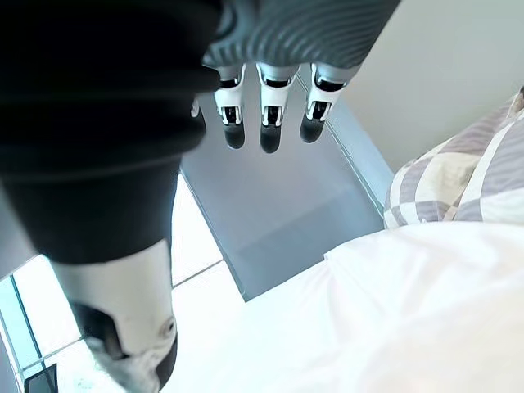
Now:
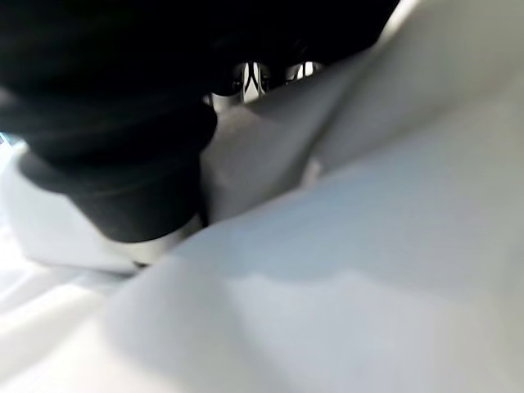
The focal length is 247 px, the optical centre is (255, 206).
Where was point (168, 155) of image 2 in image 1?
moved
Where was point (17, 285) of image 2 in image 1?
out of view
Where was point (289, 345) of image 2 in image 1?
out of view
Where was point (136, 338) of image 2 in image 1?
out of view
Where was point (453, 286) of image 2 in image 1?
out of view
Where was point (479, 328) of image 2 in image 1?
out of view
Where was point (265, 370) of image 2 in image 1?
out of view
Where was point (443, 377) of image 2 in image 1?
out of view
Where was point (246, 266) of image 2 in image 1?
out of view
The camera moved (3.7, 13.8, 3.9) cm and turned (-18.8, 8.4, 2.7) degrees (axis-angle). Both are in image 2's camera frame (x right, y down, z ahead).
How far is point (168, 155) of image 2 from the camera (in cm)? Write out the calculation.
Match in image 1: it moved, so can't triangulate
Estimated depth ~ 7.3 cm
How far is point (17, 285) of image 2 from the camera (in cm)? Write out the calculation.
Match in image 1: out of view, so can't triangulate
Estimated depth ~ 13.6 cm
